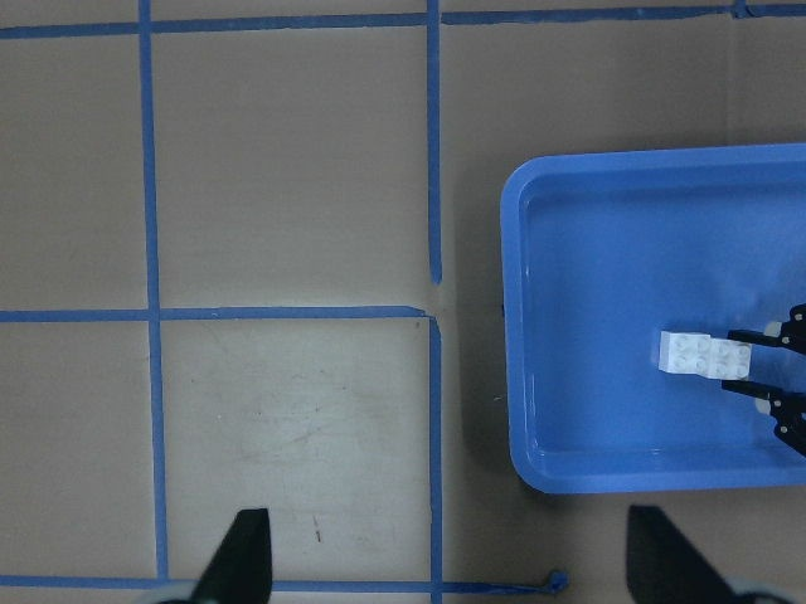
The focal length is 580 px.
(1) Quick sanity check: is the shallow rectangular blue plastic tray at <627, 246> closer than 32 inches to the end effector tips?
A. No
B. Yes
Solution: B
